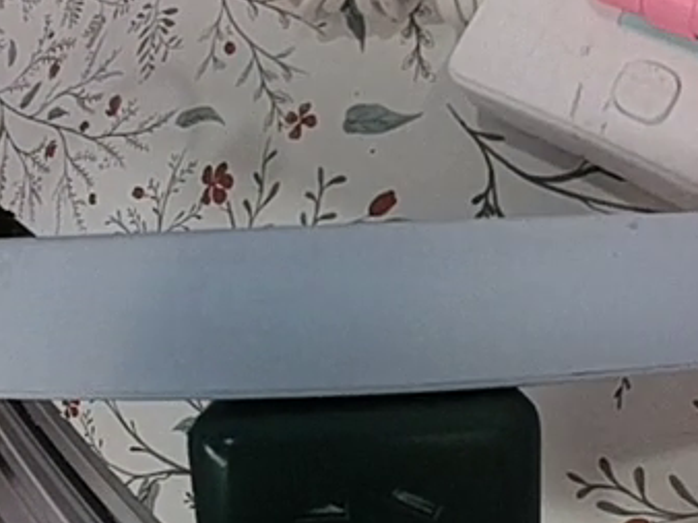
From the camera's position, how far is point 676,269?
0.103 meters

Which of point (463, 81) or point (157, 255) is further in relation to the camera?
point (463, 81)

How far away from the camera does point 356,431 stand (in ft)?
0.331

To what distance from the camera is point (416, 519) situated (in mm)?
101

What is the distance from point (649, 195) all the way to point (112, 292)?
15.1 cm

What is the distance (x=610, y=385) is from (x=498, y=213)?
63 millimetres

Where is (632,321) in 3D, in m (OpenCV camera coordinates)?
(0.044, 0.009, 0.103)

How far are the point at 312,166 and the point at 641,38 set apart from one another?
0.428 feet

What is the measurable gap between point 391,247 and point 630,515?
0.400 ft

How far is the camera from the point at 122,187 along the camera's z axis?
32.2 centimetres

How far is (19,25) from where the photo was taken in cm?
43.5

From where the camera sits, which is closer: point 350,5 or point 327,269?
point 327,269

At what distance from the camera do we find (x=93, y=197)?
334 millimetres

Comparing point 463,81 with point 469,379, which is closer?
point 469,379

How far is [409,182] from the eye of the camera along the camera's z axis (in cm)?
23.5

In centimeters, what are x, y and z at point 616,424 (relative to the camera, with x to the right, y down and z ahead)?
(7.4, 4.5, 18.2)

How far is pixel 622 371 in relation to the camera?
102 millimetres

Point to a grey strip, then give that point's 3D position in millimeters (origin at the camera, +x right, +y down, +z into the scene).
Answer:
(333, 309), at (-2, 7, 104)
